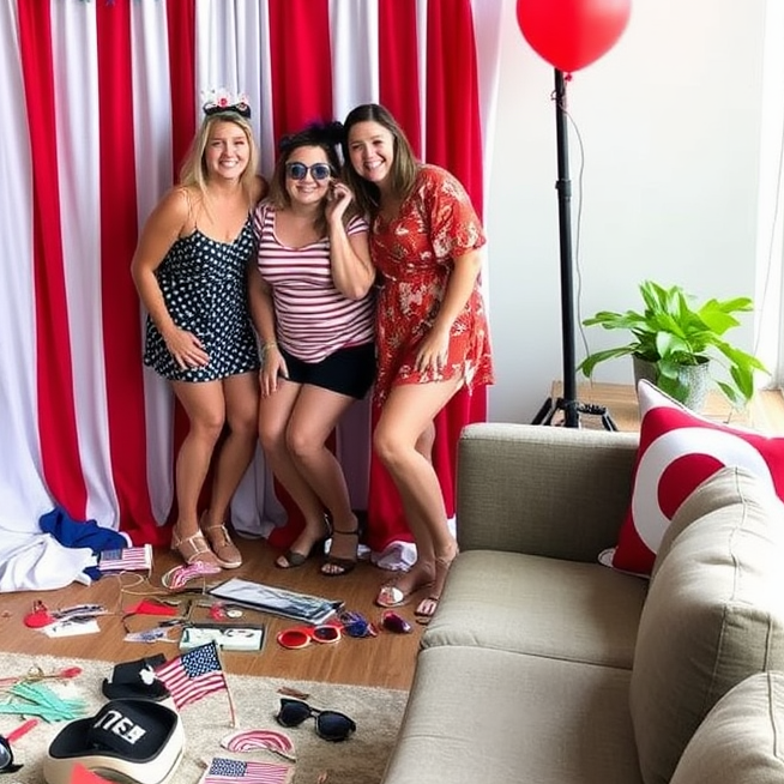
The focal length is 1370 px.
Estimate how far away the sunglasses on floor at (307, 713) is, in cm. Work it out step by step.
Edges: (278, 709), (355, 733)
True size ≈ 18.6 cm
Size in the image = √((355 - 278)² + (733 - 709)²) = 81 px
Depth = focal length · true size / size in the image = 1370 · 18.6 / 81 = 314.6 cm
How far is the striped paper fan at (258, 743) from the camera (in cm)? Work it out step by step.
Edges: (221, 742), (295, 750)
True size ≈ 16.6 cm
Size in the image = √((295 - 221)² + (750 - 742)²) = 74 px
Depth = focal length · true size / size in the image = 1370 · 16.6 / 74 = 307.3 cm
